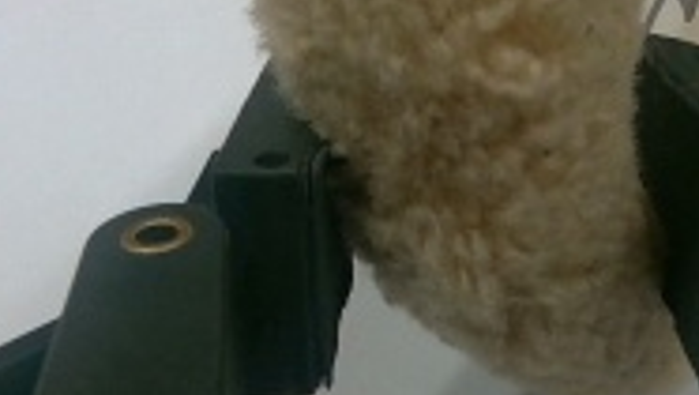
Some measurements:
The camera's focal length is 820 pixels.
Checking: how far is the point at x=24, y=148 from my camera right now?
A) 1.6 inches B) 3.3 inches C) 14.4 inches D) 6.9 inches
D
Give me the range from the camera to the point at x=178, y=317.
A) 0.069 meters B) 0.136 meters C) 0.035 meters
A
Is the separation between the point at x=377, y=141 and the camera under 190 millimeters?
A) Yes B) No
A
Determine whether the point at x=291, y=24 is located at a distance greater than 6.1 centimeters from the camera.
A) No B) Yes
B
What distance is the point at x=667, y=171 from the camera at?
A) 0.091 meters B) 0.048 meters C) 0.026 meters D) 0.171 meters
A
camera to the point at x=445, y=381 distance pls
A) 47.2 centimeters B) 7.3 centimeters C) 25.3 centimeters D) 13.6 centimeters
D
